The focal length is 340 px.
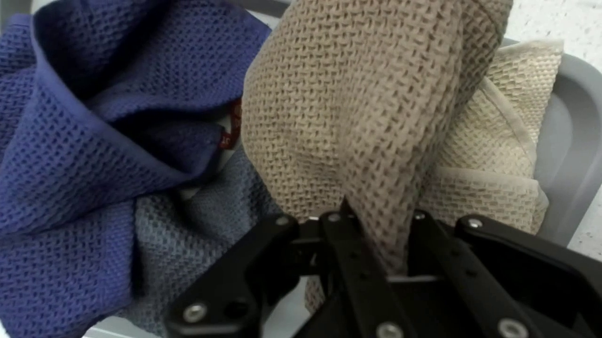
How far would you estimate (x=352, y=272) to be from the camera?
3.48 inches

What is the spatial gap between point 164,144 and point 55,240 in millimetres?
79

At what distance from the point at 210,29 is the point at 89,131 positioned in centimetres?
10.1

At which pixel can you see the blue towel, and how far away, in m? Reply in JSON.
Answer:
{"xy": [70, 150], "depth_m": 0.167}

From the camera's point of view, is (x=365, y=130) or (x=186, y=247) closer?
(x=365, y=130)

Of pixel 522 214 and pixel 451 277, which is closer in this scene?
pixel 451 277

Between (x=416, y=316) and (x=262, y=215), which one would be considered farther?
(x=262, y=215)

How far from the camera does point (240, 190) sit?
0.230m

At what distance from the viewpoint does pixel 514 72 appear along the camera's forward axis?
20.4 cm

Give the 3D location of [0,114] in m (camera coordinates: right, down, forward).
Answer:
(-0.188, -0.031, 0.213)

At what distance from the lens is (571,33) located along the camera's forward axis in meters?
0.215

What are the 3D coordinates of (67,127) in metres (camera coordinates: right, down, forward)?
(-0.113, -0.018, 0.164)

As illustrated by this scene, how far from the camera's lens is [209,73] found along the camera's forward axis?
0.230m

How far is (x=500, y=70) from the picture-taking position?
203 millimetres

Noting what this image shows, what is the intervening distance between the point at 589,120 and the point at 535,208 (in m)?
0.065

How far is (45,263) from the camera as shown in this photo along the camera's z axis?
19.2 centimetres

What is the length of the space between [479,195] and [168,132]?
0.635 feet

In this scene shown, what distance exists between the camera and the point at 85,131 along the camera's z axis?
0.165 meters
